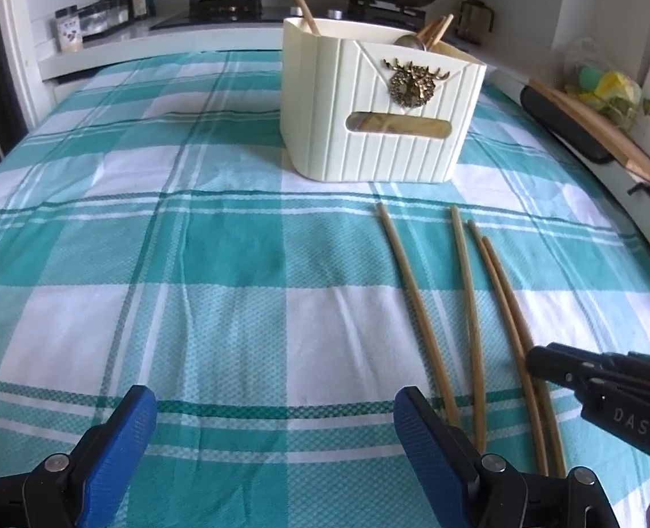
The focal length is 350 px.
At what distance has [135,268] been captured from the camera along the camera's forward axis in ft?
0.667

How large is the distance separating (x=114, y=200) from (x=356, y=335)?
0.217 metres

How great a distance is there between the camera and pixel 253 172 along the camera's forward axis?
29.2 cm

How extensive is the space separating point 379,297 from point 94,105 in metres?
0.482

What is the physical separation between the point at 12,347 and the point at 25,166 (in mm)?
256

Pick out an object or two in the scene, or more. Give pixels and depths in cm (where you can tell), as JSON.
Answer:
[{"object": "teal checked tablecloth", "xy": [162, 290], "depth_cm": 19.5}, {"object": "cream ribbed utensil holder", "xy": [379, 107], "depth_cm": 25.0}, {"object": "wooden board", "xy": [600, 129]}]

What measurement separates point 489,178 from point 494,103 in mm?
375

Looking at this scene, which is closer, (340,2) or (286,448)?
(286,448)

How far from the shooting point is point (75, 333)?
0.163 meters

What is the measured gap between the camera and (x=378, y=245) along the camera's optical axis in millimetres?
245

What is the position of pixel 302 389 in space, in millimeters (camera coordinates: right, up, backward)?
(-10, -62, -166)

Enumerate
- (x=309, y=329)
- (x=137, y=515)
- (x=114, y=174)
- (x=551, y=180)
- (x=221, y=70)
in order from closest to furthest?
(x=137, y=515)
(x=309, y=329)
(x=114, y=174)
(x=551, y=180)
(x=221, y=70)

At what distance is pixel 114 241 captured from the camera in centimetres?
21.7

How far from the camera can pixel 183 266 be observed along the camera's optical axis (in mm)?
210

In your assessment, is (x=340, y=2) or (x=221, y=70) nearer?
(x=221, y=70)

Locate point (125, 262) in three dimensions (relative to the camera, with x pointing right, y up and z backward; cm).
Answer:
(-13.0, 0.3, -20.5)

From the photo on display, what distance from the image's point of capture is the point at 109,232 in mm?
223

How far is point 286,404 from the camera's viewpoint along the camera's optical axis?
0.522 feet
